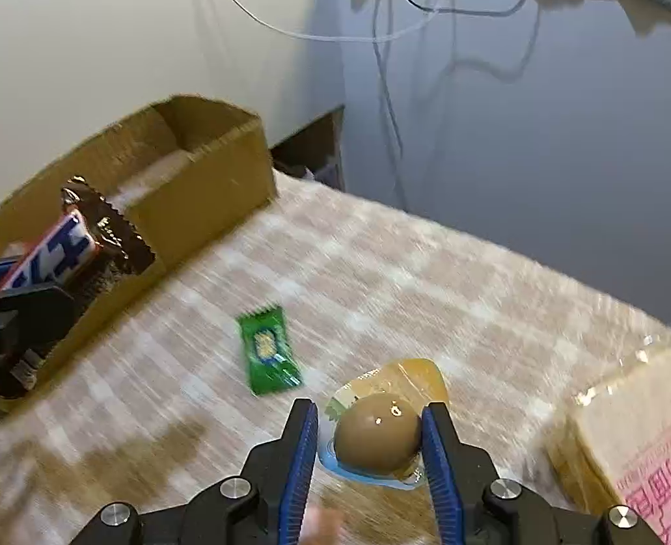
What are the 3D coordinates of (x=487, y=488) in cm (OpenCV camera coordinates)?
(3.2, 4.5, 7.1)

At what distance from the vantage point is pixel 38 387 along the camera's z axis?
0.642ft

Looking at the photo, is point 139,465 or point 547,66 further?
point 547,66

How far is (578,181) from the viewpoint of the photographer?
53.5 cm

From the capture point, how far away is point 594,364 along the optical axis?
0.165 metres

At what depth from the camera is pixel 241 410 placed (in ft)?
0.579

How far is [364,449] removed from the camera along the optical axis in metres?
0.108

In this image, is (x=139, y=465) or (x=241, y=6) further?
(x=241, y=6)

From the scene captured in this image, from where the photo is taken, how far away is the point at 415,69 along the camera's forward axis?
0.602 meters

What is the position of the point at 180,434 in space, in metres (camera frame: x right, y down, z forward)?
(-0.075, 0.075, 0.170)

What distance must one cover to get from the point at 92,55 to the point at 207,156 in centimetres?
28.4

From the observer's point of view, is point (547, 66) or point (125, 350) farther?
point (547, 66)

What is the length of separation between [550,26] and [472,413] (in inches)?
21.04

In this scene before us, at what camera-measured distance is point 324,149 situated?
80.1cm

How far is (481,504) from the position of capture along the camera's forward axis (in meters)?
0.068

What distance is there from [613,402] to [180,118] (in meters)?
0.395

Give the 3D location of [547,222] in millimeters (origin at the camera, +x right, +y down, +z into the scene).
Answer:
(361, -94, 617)

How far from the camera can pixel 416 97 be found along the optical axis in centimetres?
63.8

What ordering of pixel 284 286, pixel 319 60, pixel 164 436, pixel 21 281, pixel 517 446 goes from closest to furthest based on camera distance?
pixel 21 281
pixel 517 446
pixel 164 436
pixel 284 286
pixel 319 60

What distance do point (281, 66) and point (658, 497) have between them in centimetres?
66.4

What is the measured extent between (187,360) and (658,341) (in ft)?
0.854

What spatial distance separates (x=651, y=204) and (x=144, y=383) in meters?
0.663

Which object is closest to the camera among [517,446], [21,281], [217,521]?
[217,521]
